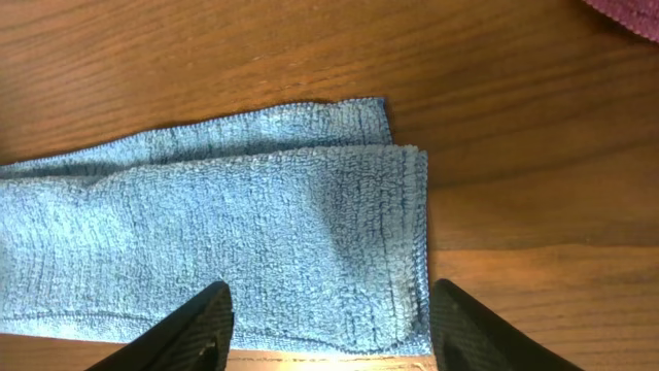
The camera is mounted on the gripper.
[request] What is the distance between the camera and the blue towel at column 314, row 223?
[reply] 15 cm.
